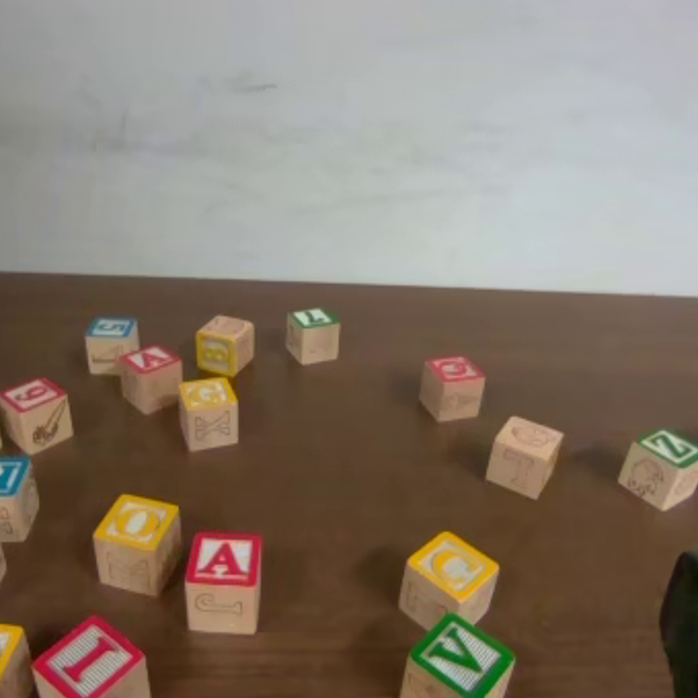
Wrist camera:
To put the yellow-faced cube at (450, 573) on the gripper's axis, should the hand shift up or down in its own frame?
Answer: down
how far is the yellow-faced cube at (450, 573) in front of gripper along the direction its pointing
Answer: around 148mm
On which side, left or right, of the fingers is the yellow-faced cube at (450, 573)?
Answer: right
